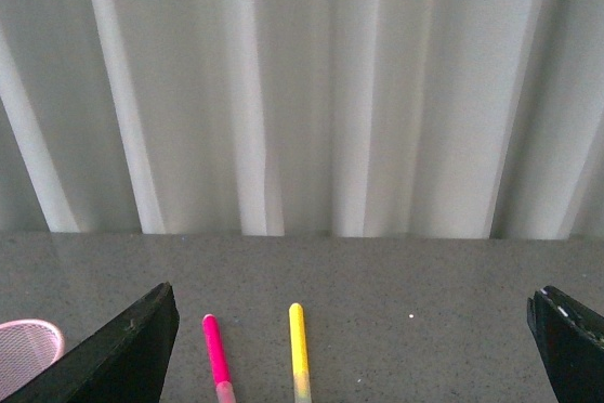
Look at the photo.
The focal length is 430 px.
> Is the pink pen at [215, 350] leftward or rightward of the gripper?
left
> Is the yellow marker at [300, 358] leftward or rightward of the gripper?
left
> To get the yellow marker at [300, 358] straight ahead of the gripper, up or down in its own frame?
down
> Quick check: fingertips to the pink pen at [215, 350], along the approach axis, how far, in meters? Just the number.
0.23
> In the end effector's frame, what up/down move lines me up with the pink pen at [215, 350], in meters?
down by 0.28
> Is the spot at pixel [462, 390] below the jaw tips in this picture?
yes
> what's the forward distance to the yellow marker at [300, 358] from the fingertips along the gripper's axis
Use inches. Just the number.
9
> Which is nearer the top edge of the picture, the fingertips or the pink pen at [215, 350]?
the fingertips
